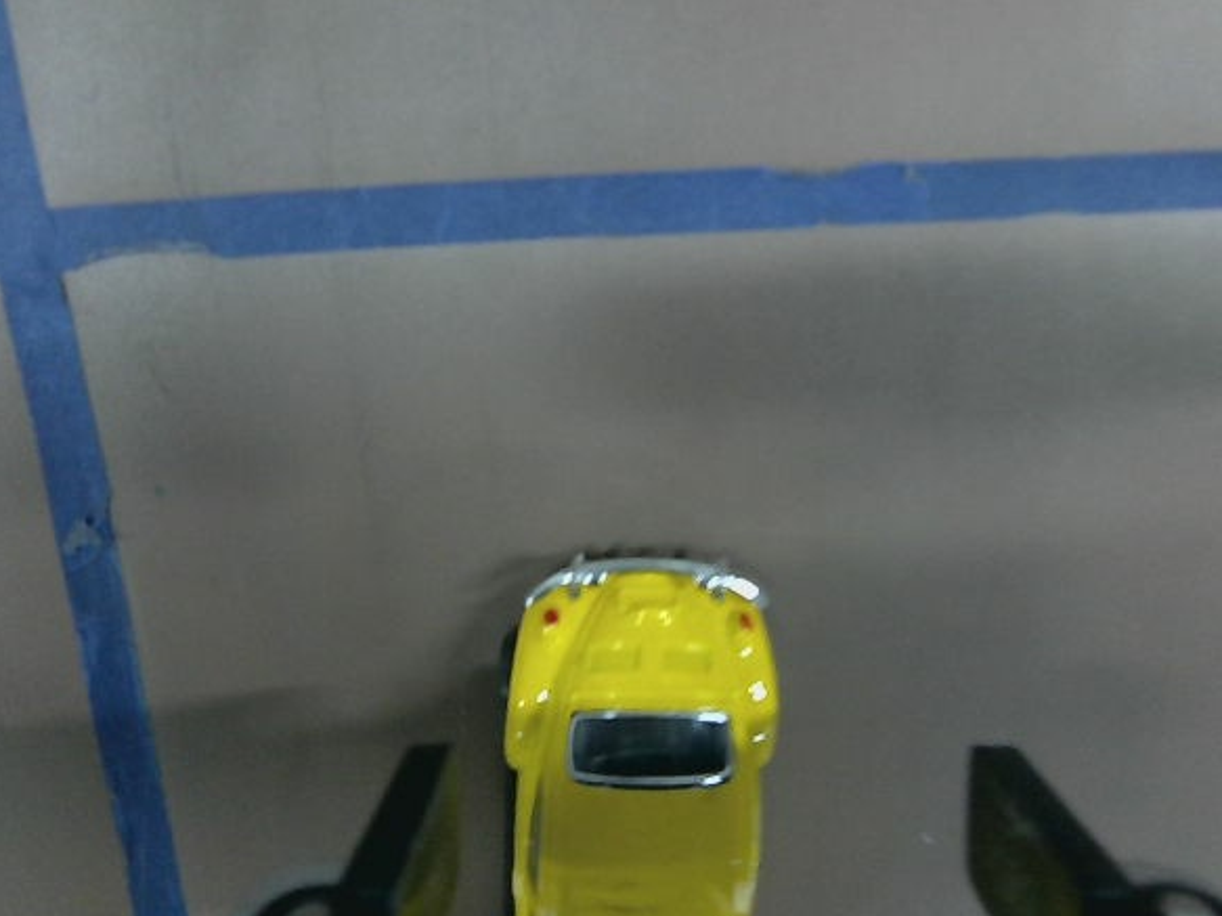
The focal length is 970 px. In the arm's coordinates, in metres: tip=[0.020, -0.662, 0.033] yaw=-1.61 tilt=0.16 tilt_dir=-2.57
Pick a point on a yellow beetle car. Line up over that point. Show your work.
Yellow beetle car: at (640, 722)
Going straight down, the gripper lands at: (703, 775)
Gap right in the picture ~ -0.010 m
Gap up in the picture ~ 0.010 m
Picture right, in the arm's axes = (cos(yaw), sin(yaw)) = (cos(-1.61), sin(-1.61)) = (-0.039, -0.999)
Picture up, in the arm's axes = (-sin(yaw), cos(yaw)) = (0.999, -0.039)
Move = gap right * picture right + gap up * picture up = -0.010 * (-0.039, -0.999) + 0.010 * (0.999, -0.039) = (0.010, 0.010) m
Goal = tip + move = (0.020, -0.662) + (0.010, 0.010) = (0.030, -0.652) m
Length of the move = sqrt(0.010**2 + 0.010**2) = 0.014 m
Lined up to begin with (within 0.02 m)? 0.014 < 0.02, so yes
